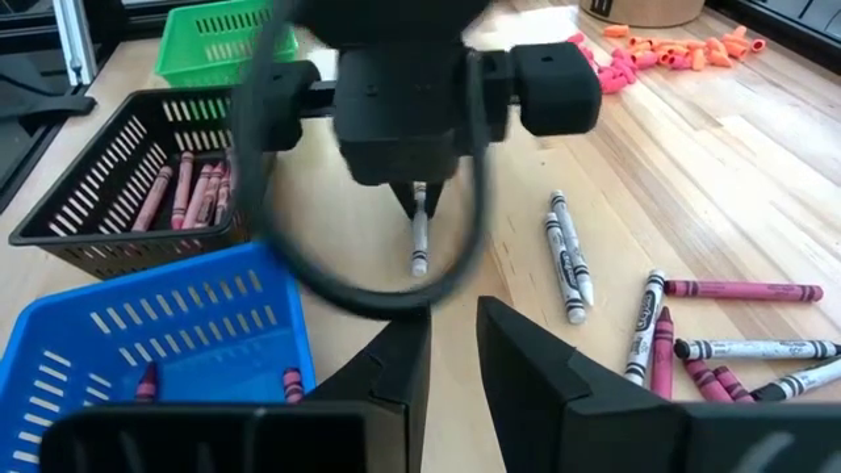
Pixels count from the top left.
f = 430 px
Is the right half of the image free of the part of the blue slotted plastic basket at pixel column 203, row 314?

Yes.

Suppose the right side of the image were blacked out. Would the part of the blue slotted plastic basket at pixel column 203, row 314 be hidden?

No.

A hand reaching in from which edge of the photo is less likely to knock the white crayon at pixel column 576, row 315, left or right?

Left.

